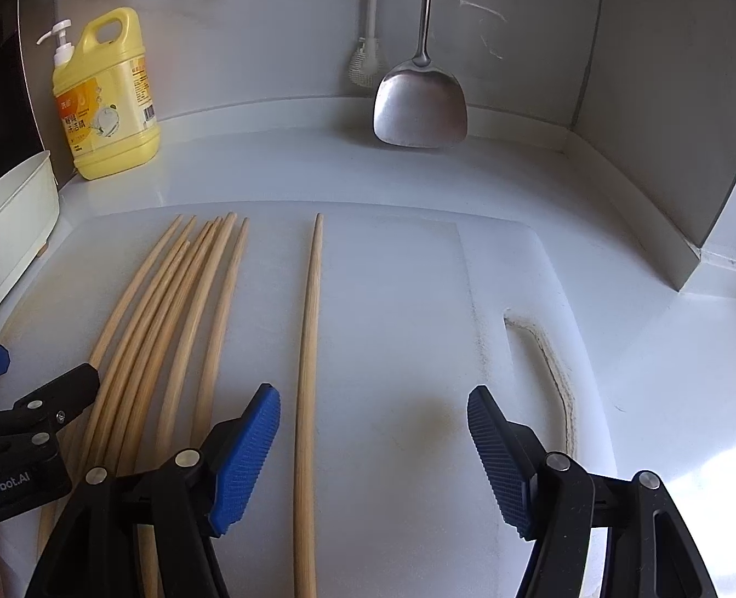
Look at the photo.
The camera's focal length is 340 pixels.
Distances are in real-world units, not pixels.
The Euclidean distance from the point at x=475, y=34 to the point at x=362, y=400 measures 0.41 m.
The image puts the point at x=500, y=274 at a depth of 0.18 m.
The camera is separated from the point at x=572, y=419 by 0.12 m.
